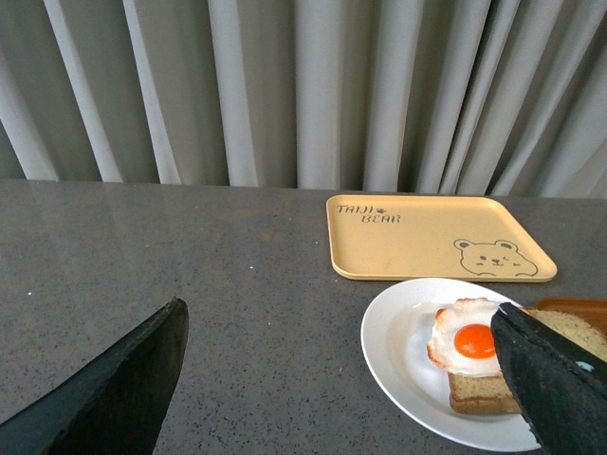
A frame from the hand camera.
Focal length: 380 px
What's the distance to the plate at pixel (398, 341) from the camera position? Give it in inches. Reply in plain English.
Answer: About 15.5 inches.
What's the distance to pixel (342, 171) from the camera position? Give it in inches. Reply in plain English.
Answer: About 28.1 inches.
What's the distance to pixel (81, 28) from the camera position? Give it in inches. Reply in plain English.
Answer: About 22.5 inches.
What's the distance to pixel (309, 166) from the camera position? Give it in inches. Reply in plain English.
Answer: About 27.2 inches.
